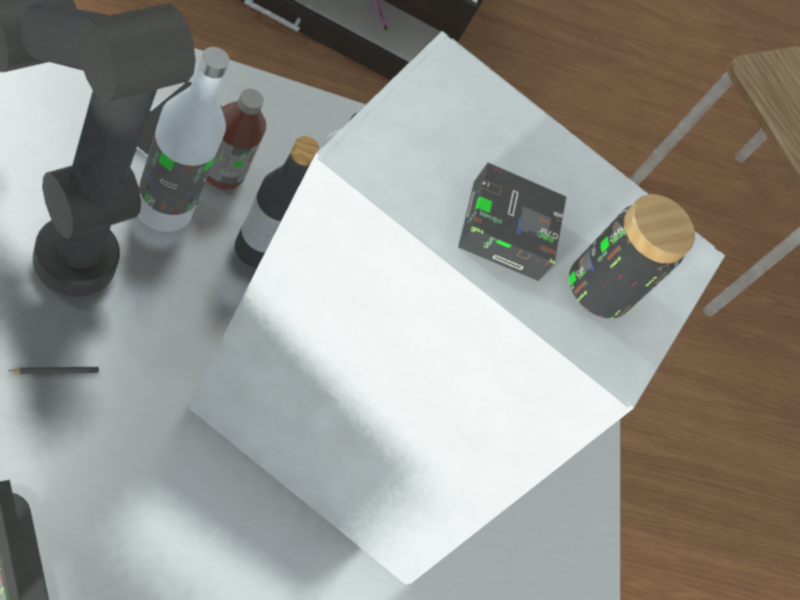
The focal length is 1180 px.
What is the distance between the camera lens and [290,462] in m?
1.36

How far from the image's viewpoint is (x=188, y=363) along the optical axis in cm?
143.8

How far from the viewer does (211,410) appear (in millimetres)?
1382

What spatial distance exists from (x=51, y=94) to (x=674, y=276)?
891 millimetres

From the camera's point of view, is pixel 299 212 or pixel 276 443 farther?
pixel 276 443

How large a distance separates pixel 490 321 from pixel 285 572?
0.50m

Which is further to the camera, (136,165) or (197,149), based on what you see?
(136,165)

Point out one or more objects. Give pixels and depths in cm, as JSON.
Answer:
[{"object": "bottle", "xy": [238, 140], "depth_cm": 148.9}]

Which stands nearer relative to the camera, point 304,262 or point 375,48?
point 304,262

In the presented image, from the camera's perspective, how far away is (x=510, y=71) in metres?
3.01

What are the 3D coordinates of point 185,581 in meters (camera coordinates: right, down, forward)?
(-0.237, 0.311, 1.308)

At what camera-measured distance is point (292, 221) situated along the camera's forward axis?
3.492 feet

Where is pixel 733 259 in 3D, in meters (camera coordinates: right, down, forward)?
(0.837, -0.102, 2.970)

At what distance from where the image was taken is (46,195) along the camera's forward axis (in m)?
1.32

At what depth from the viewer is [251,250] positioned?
1.51 meters

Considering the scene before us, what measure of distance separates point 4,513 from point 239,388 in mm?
361

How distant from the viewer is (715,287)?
2900 mm

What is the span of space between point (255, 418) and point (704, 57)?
237.0 centimetres
